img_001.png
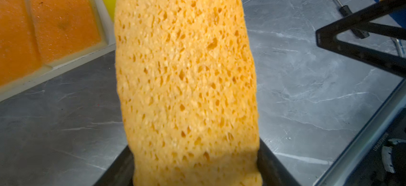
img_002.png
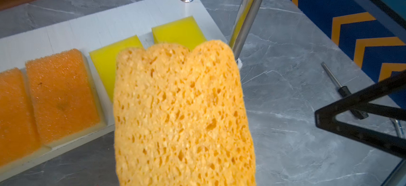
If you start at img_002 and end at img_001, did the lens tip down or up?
Down.
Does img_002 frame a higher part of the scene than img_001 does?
Yes.
